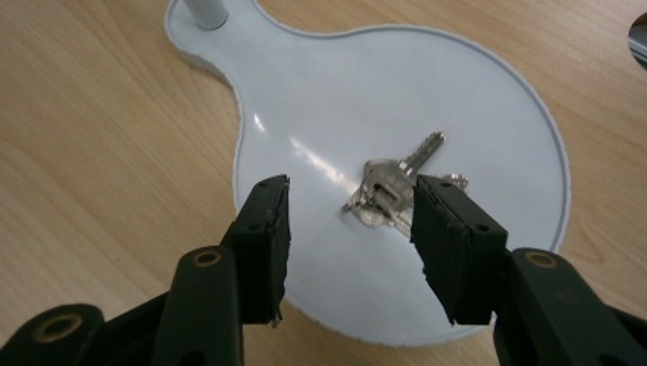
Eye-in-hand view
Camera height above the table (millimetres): 179
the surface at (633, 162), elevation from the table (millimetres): 0
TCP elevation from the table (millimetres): 68
